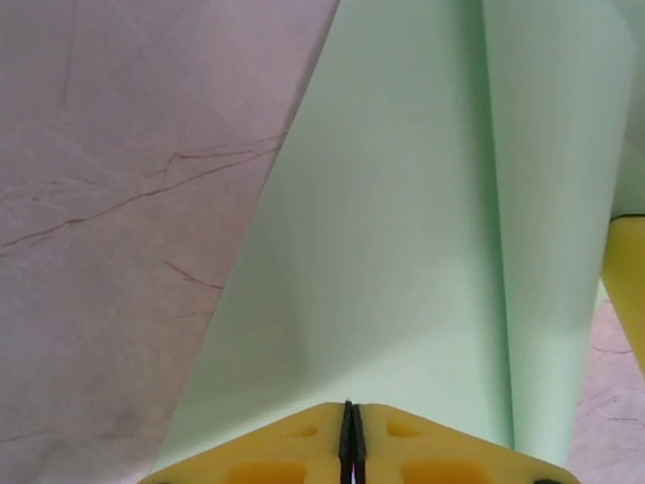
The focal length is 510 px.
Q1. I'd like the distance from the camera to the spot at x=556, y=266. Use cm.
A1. 11.1

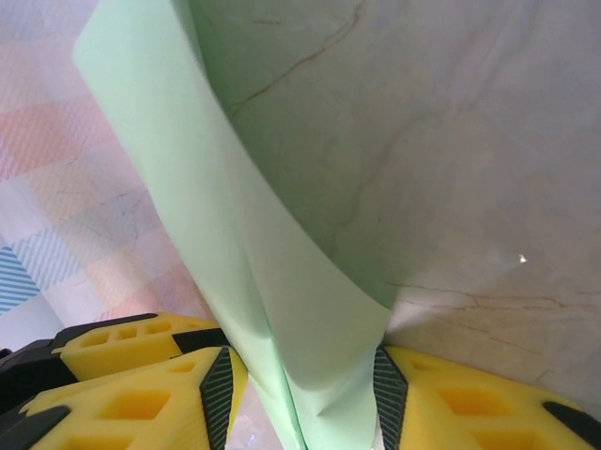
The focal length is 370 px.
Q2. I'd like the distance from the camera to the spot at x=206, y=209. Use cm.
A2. 10.2

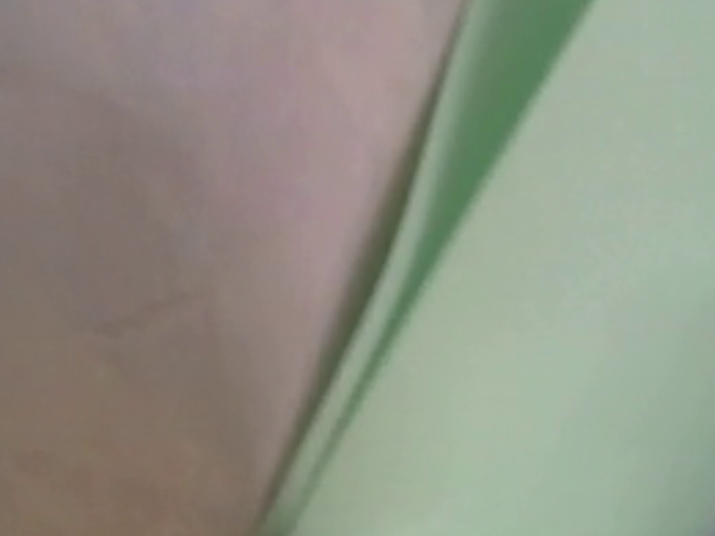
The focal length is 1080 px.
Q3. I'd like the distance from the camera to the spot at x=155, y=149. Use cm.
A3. 6.9

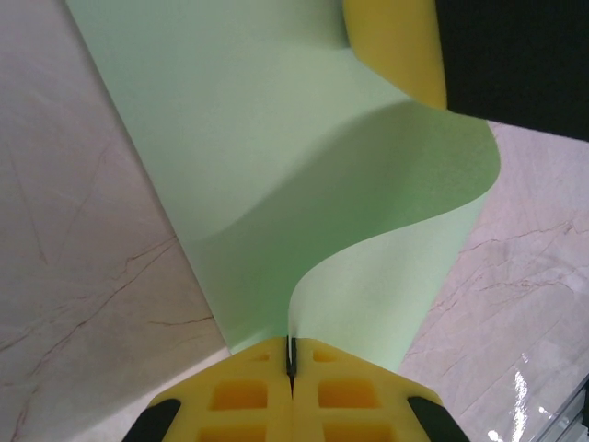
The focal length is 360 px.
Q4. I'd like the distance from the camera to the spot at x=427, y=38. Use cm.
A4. 6.2

